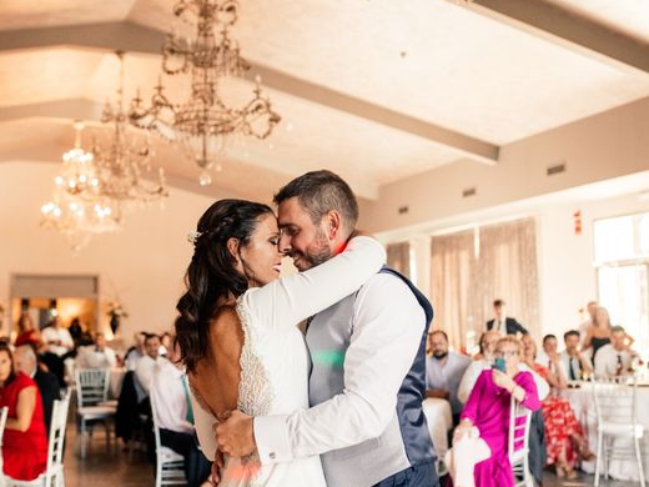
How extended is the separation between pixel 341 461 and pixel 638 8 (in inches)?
263

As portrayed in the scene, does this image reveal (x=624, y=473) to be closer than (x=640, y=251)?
Yes

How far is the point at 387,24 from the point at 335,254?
6.77 metres

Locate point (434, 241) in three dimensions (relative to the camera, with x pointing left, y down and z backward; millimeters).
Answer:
(-2009, -35, -14884)

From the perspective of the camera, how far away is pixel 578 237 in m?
12.1

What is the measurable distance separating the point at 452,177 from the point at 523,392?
25.6 feet

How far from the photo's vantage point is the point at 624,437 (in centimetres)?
725

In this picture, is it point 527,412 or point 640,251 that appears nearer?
point 527,412

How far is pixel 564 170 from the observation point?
34.3 ft

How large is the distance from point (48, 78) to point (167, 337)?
5.00 metres

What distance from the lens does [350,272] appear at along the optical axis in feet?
5.69

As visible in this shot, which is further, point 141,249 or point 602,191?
point 141,249

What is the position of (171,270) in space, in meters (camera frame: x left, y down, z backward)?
(3.35, 0.59, -17.84)

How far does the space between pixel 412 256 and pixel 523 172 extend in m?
4.42

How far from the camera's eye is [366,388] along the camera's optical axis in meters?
1.65

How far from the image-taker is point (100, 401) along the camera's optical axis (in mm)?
10624

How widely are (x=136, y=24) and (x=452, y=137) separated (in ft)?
14.9

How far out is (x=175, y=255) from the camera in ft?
58.5

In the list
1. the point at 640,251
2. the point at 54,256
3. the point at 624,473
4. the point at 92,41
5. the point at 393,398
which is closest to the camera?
the point at 393,398

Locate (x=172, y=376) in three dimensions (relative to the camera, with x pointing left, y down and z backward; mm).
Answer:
(1140, 999, -6122)

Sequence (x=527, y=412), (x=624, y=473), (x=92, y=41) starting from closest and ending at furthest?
(x=527, y=412) < (x=624, y=473) < (x=92, y=41)

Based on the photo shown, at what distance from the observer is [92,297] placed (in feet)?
57.0

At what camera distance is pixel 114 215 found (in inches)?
651
